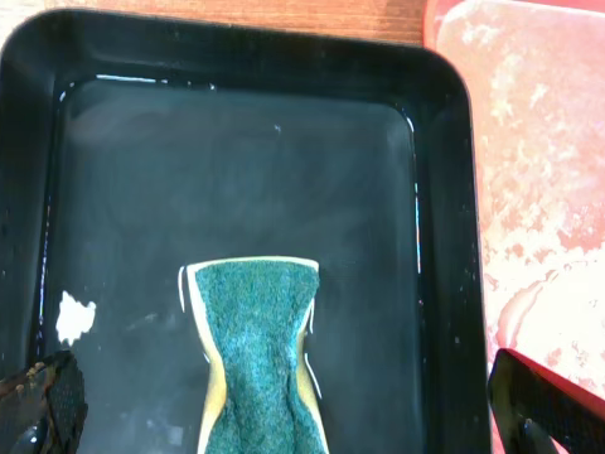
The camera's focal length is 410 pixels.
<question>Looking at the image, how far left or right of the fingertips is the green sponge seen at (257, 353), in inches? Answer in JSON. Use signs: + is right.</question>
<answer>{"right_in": -0.4}</answer>
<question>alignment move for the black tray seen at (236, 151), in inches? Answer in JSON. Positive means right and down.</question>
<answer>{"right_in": -0.9, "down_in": -0.7}</answer>
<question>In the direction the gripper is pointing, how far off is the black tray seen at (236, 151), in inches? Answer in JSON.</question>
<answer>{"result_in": 4.7}</answer>
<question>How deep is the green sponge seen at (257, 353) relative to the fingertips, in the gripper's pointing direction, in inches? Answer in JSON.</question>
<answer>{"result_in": 1.9}</answer>
